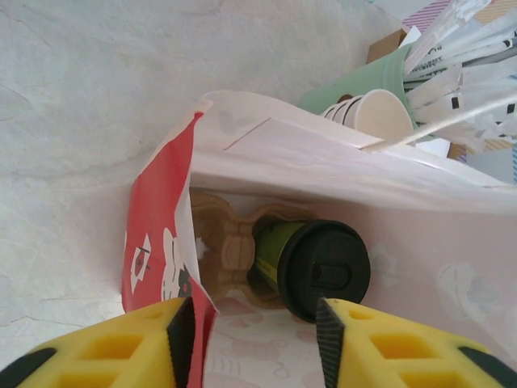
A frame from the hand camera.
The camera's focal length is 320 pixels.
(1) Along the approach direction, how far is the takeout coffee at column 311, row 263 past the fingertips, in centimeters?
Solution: 13.1cm
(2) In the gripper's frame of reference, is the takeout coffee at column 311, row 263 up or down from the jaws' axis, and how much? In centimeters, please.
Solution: 8.4cm down
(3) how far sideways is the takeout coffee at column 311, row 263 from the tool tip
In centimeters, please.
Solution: 4.4cm to the right
